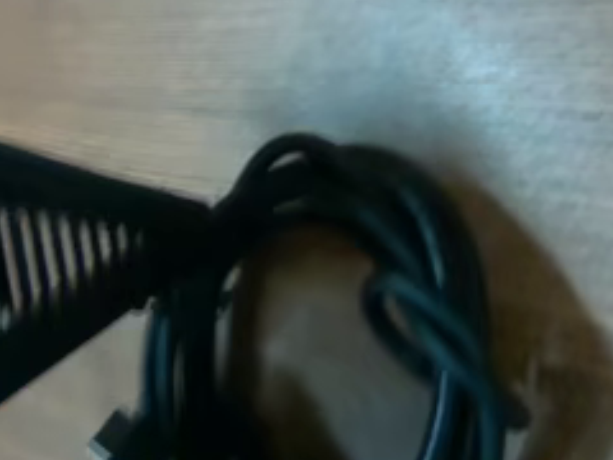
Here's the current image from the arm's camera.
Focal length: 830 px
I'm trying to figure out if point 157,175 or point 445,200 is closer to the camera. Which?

Point 445,200

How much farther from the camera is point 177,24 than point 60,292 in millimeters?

~112 mm

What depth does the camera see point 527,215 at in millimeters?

~202 mm

